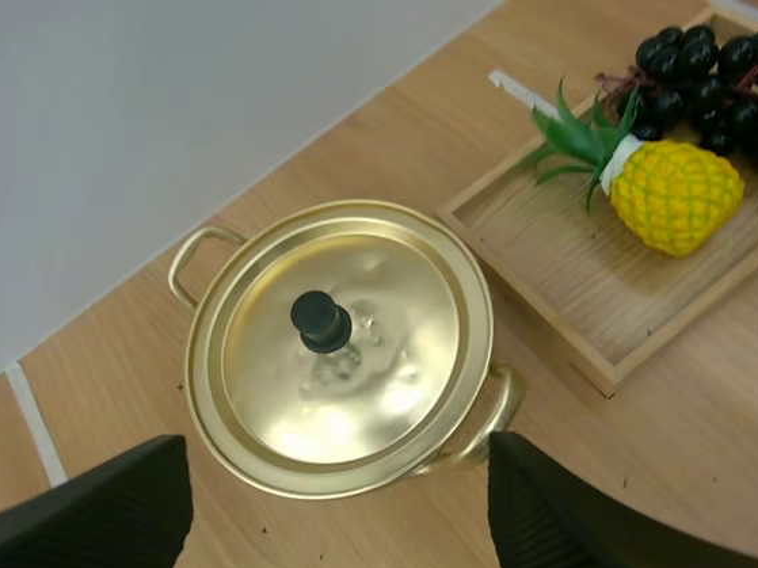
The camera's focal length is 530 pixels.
Q1. distance camera the pot
A rough figure will do.
A1. 268 millimeters

Q2. the pot how wide
A rough figure will do.
A2. 165 millimeters

Q3. How far from the pot near x=336, y=346 is the tray near x=560, y=258? A rough figure will do.
A3. 164 millimeters

